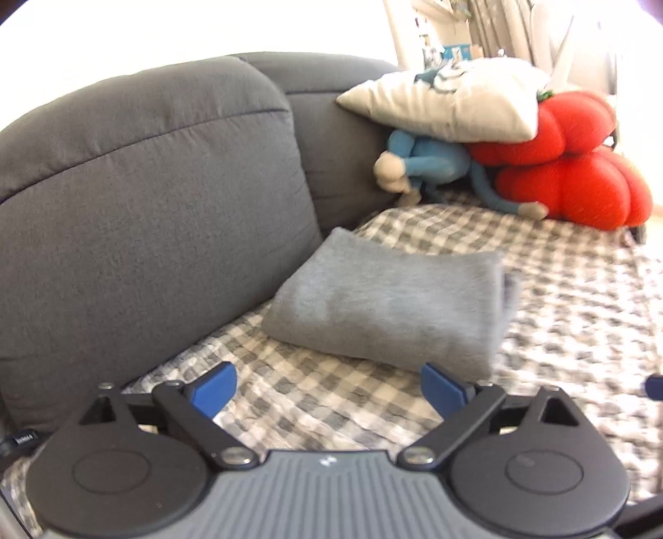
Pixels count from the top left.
Please tell me the depth of the point at (398, 227) as seen from the camera.
(1) 906 millimeters (2) 453 millimeters (3) 1810 millimeters

(2) 453 millimeters

How far off is the point at (447, 367) from whoever took this picture?
(1) 225 millimeters (2) 471 millimeters

(1) 225 millimeters

Give the depth of the point at (69, 192) relative to the camera.
(1) 94 millimeters (2) 245 millimeters (3) 152 millimeters

(2) 245 millimeters

The point at (398, 227) from the point at (69, 192), distance?
(1) 449 millimeters (2) 882 millimeters

(1) 449 millimeters

Seen from the camera, which is farther off, the point at (188, 272) or the point at (268, 188)?
(1) the point at (268, 188) (2) the point at (188, 272)

(1) the point at (268, 188)

